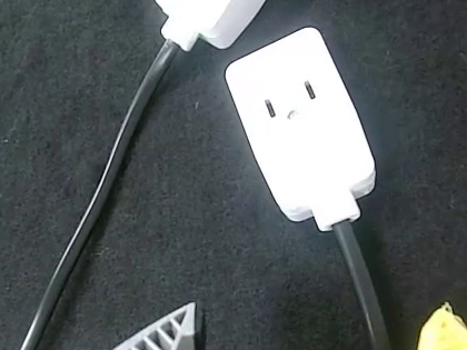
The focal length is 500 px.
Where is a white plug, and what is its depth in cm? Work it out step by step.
Position in the image: (298, 115)
Endpoints: (256, 157), (356, 111)
Size in the image = √((356 - 256)² + (157 - 111)²) = 110 px
Physical size ≈ 3.0 cm
Depth = focal length · physical size / size in the image = 500 · 3.0 / 110 = 13.6 cm
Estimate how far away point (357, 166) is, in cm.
13.4
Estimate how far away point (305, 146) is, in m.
0.14
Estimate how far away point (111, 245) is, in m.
0.17
